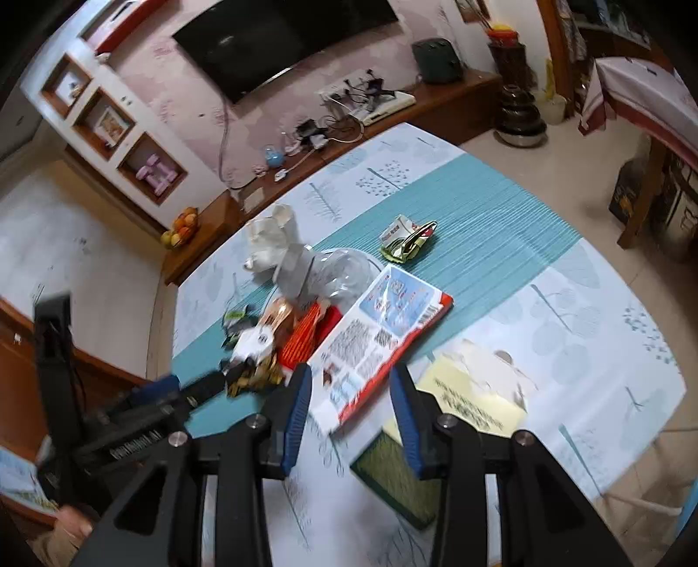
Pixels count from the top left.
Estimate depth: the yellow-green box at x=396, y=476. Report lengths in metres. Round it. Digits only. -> 0.17
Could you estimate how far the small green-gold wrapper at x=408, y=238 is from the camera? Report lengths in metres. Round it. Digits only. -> 0.28
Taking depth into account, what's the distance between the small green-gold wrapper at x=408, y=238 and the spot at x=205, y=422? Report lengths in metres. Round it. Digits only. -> 0.38
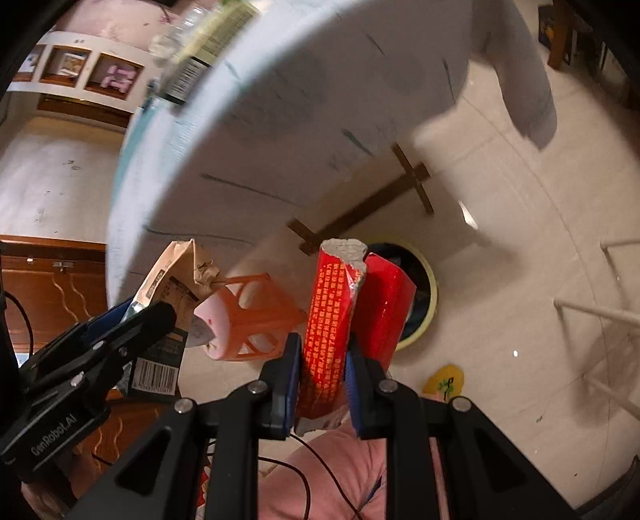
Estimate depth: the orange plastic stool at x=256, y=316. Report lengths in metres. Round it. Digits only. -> 0.73
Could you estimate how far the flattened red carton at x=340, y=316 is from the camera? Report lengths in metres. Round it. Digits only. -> 0.10
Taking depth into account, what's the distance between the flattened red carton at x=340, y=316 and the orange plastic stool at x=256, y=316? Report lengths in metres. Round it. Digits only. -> 0.67
